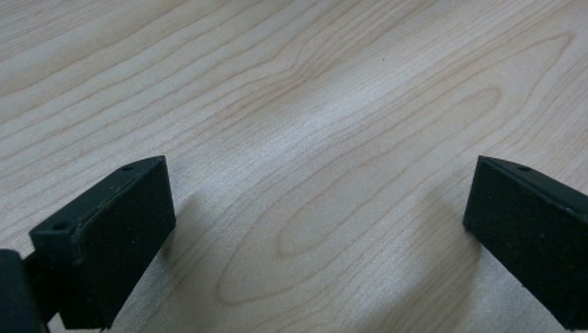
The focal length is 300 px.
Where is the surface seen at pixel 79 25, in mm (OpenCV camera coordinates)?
(-93, -61, 130)

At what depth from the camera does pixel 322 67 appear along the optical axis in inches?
4.75

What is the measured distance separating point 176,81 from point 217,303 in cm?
8.3

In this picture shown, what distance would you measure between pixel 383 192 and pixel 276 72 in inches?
2.43

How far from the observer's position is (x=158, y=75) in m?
0.119

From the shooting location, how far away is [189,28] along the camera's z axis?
12.9cm

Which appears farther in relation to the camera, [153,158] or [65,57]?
[65,57]

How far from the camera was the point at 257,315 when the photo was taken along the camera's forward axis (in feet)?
0.278

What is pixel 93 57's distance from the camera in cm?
12.3

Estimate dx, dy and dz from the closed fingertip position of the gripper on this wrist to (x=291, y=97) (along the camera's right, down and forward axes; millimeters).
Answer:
(-10, -34, 1)

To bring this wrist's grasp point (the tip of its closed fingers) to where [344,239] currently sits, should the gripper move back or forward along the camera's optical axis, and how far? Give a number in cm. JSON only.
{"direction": "back", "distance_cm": 2.0}

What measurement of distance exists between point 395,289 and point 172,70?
0.113 meters

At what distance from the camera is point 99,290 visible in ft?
0.187

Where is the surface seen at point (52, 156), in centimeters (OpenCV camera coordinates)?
(-8.5, -0.4, 10.5)

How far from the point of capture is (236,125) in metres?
0.110

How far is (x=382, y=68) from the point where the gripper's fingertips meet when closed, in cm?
5.4

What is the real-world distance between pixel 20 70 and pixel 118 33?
0.040 meters

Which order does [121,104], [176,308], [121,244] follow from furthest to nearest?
[121,104], [176,308], [121,244]

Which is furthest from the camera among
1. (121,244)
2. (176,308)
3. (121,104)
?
(121,104)

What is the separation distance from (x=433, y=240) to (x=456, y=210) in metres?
0.014

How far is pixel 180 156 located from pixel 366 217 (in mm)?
66

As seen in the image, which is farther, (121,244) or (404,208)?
(404,208)

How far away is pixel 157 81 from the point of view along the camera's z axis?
0.387 feet

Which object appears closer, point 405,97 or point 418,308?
point 418,308

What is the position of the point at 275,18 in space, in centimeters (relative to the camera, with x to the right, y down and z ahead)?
(-0.8, -6.5, 13.2)

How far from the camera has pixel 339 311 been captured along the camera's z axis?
0.085 m

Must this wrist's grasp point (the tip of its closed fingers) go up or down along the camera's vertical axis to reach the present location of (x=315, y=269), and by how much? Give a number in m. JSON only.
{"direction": "down", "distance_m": 0.023}
